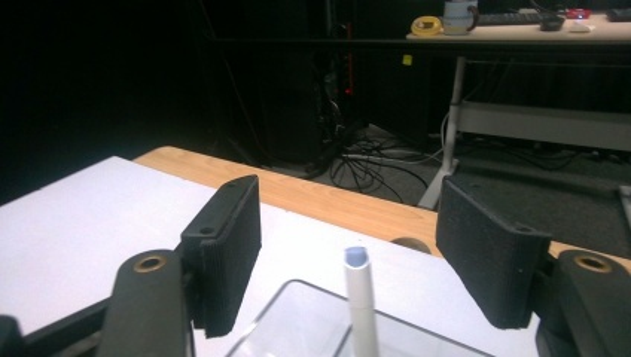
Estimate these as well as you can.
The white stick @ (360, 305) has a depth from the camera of 6.1in.
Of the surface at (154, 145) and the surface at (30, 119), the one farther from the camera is the surface at (154, 145).
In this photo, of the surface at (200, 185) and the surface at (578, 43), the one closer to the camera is the surface at (200, 185).
